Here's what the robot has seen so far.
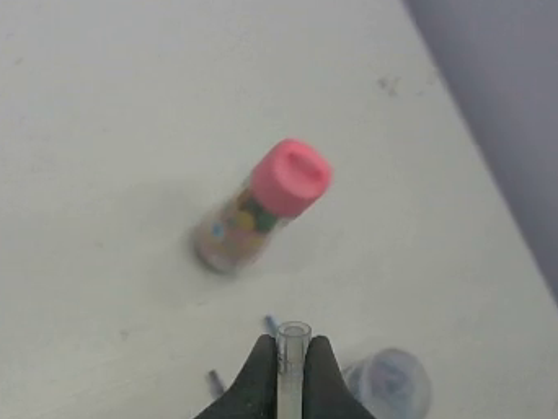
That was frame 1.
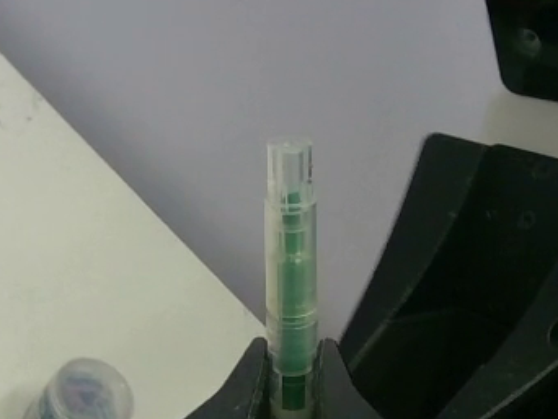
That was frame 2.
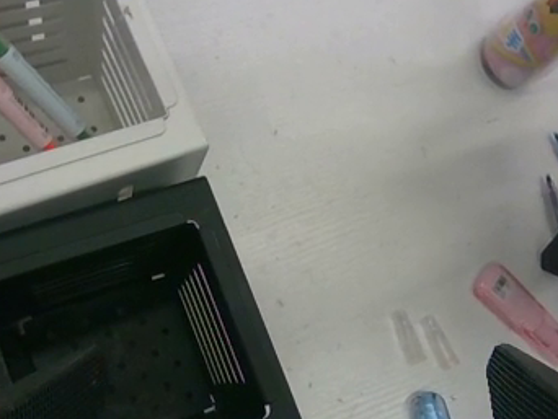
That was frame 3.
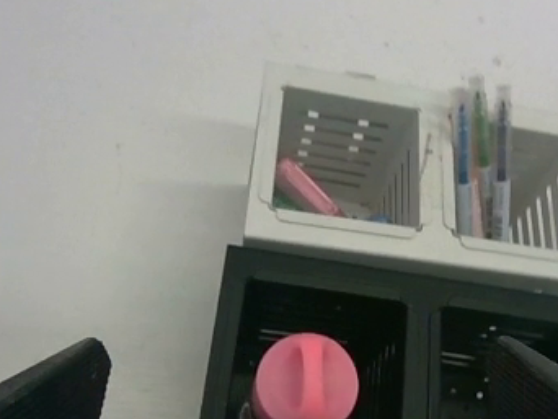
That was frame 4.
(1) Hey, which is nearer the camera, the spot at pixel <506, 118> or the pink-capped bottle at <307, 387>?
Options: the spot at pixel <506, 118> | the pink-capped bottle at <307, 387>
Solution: the pink-capped bottle at <307, 387>
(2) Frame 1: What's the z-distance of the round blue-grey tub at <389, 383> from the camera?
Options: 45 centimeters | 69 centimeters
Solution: 45 centimeters
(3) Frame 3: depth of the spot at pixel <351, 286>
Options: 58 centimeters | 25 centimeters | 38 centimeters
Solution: 38 centimeters
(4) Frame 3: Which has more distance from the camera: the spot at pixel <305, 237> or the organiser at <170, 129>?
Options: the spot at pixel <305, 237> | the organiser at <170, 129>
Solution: the spot at pixel <305, 237>
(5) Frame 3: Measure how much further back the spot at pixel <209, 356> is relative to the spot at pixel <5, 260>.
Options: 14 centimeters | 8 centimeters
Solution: 8 centimeters
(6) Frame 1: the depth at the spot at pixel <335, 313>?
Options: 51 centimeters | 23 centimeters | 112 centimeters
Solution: 51 centimeters
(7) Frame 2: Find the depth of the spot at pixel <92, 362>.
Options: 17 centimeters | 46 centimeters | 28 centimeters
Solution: 46 centimeters
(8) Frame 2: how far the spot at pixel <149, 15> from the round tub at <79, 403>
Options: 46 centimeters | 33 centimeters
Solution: 46 centimeters
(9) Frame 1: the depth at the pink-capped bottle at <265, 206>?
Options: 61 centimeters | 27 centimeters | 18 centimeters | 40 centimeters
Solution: 40 centimeters
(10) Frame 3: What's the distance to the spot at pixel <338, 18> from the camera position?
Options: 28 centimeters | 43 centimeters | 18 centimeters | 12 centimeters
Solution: 43 centimeters
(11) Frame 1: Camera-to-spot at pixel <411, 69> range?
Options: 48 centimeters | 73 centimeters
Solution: 73 centimeters
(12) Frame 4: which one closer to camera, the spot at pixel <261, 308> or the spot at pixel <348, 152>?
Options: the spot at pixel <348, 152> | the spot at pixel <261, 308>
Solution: the spot at pixel <261, 308>
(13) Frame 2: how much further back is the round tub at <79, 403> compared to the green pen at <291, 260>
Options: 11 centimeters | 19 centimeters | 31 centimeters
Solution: 31 centimeters
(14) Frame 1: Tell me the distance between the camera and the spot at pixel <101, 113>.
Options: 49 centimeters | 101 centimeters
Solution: 49 centimeters
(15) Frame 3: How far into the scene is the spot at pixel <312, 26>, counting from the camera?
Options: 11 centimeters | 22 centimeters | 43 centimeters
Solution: 43 centimeters
